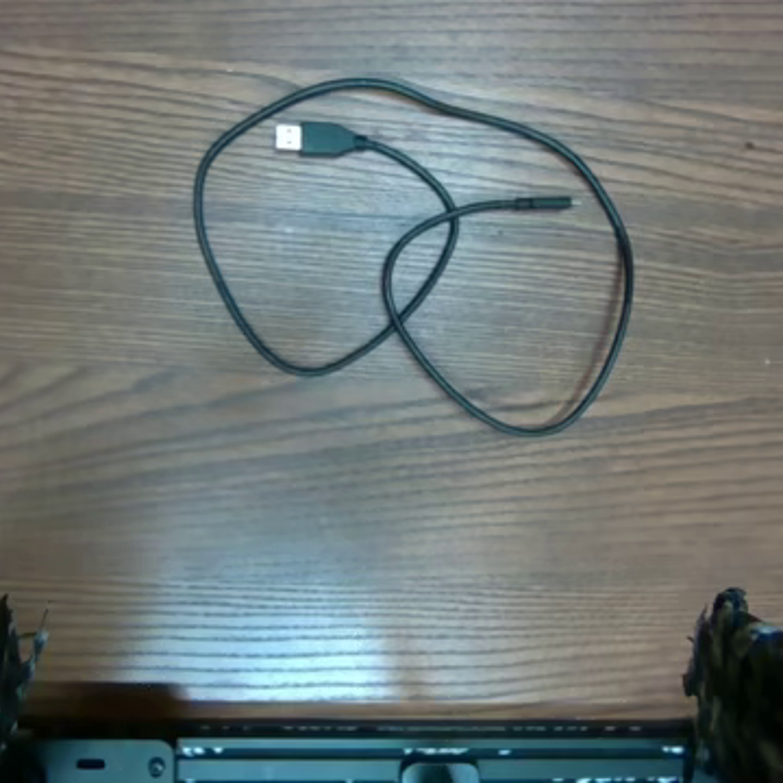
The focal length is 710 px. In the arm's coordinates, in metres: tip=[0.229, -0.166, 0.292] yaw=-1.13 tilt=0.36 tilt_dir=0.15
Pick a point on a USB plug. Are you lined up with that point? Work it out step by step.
USB plug: pixel (318, 140)
Where the gripper would land: (308, 390)
Gap right in the image ≈ 0.005 m
Gap up in the image ≈ 0.133 m
Image right, in the arm's axes = (cos(yaw), sin(yaw)) = (cos(-1.13), sin(-1.13)) = (0.427, -0.904)
Image up, in the arm's axes = (-sin(yaw), cos(yaw)) = (0.904, 0.427)
Move = gap right · image right + gap up · image up = 0.005 · (0.427, -0.904) + 0.133 · (0.904, 0.427) = (0.122, 0.052) m
Target = tip + move = (0.229, -0.166) + (0.122, 0.052) = (0.351, -0.114) m
Length of the move = √(0.122² + 0.052²) = 0.133 m
Lined up (within 0.02 m)? 0.133 ≥ 0.02, so no
